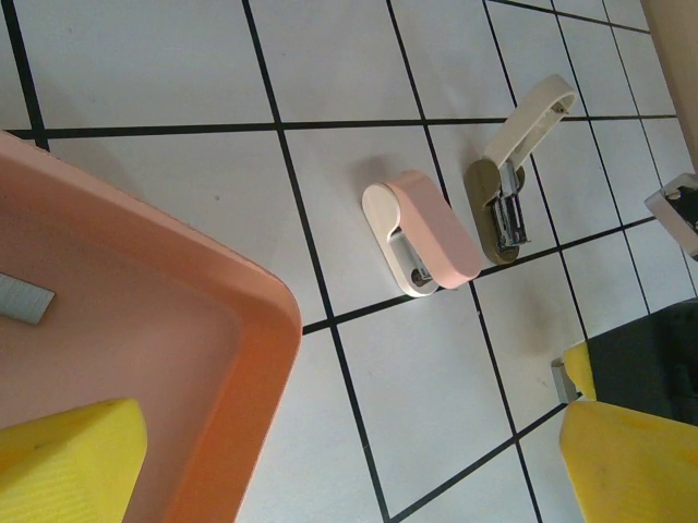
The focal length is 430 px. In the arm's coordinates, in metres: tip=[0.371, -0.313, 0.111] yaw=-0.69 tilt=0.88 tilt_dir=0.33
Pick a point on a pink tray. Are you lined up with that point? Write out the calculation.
Pink tray: pixel (233, 361)
Where the gripper would land, going straight down: (241, 403)
Gap right in the picture ≈ 0.004 m
Gap up in the picture ≈ 0.016 m
Picture right, in the arm's axes = (cos(yaw), sin(yaw)) = (cos(-0.69), sin(-0.69)) = (0.771, -0.637)
Picture up, in the arm's axes = (-sin(yaw), cos(yaw)) = (0.637, 0.771)
Move = gap right · picture right + gap up · picture up = 0.004 · (0.771, -0.637) + 0.016 · (0.637, 0.771) = (0.013, 0.010) m
Target = tip + move = (0.371, -0.313) + (0.013, 0.010) = (0.384, -0.303) m
Length of the move = √(0.013² + 0.010²) = 0.016 m
Lined up (within 0.02 m)? 0.016 < 0.02, so yes
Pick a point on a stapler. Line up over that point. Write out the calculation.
Stapler: pixel (504, 207)
Where the gripper would land, going straight down: (241, 403)
Gap right in the picture ≈ 0.159 m
Gap up in the picture ≈ 0.111 m
Picture right, in the arm's axes = (cos(yaw), sin(yaw)) = (cos(-0.69), sin(-0.69)) = (0.771, -0.637)
Picture up, in the arm's axes = (-sin(yaw), cos(yaw)) = (0.637, 0.771)
Move = gap right · picture right + gap up · picture up = 0.159 · (0.771, -0.637) + 0.111 · (0.637, 0.771) = (0.193, -0.016) m
Target = tip + move = (0.371, -0.313) + (0.193, -0.016) = (0.564, -0.329) m
Length of the move = √(0.193² + (-0.016)²) = 0.194 m
Lined up already (within 0.02 m)? 0.194 ≥ 0.02, so no
